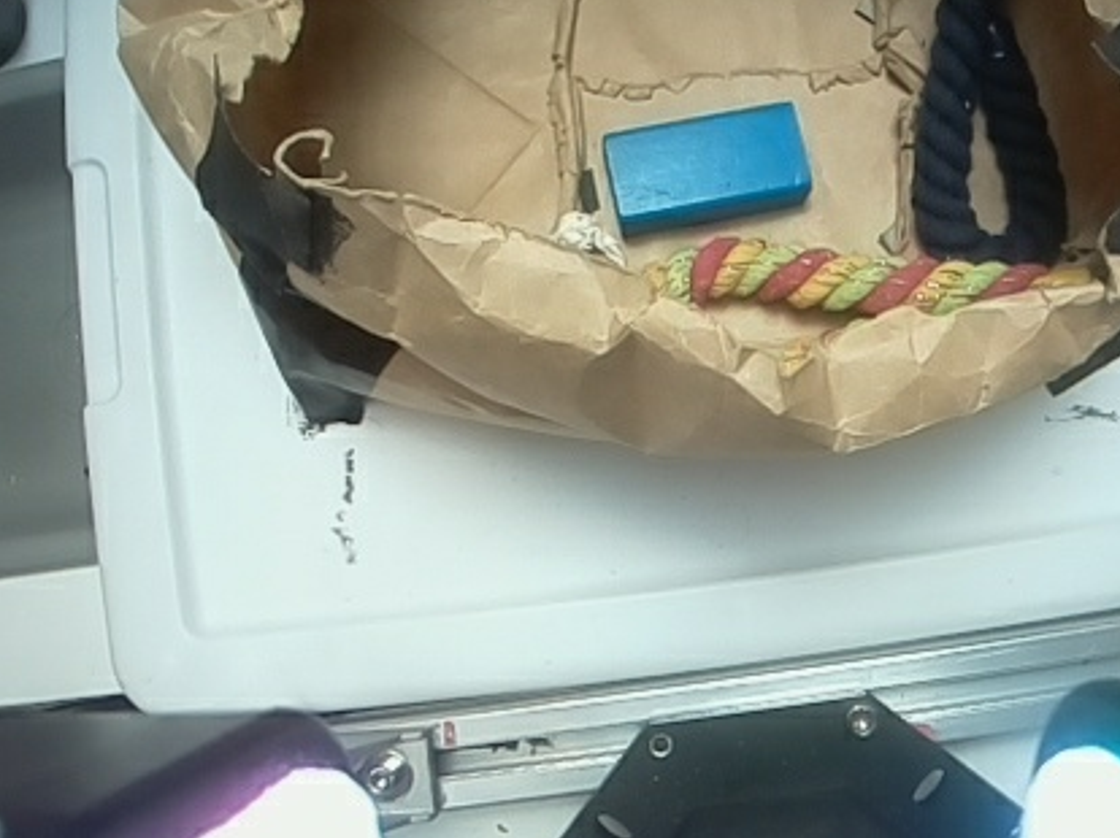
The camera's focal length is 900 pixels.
Operator: Does the width of the blue block exceed 0.01 metres? Return JSON.
Robot: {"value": true}
Operator: Report the depth value at the blue block. (Unit: m) Return JSON.
Robot: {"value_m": 0.277}
Operator: The blue block — real length? (Unit: m) Return JSON.
Robot: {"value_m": 0.061}
